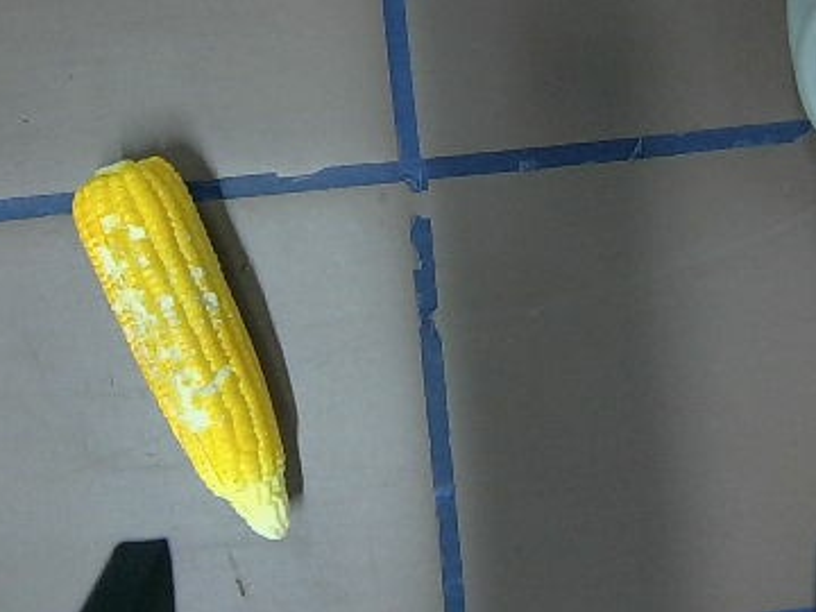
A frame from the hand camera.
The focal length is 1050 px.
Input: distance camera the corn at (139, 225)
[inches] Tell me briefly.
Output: Relative to the camera, the corn at (139, 225) sits at a depth of 17.5 inches.
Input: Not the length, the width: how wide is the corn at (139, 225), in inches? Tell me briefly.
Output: For the corn at (139, 225), the width is 1.9 inches.
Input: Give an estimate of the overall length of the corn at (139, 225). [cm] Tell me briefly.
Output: Based on the photo, the length of the corn at (139, 225) is estimated at 18.7 centimetres.
